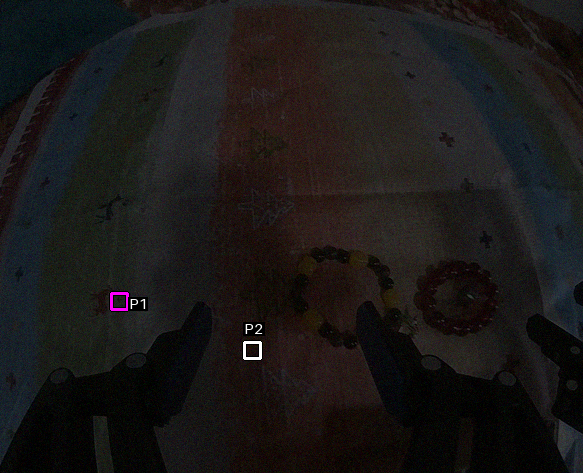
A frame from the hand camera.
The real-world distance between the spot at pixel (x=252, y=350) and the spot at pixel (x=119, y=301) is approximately 11.1 centimeters.
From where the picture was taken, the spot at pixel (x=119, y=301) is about 18.5 centimeters away.
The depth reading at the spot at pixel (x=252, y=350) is 17.3 centimeters.
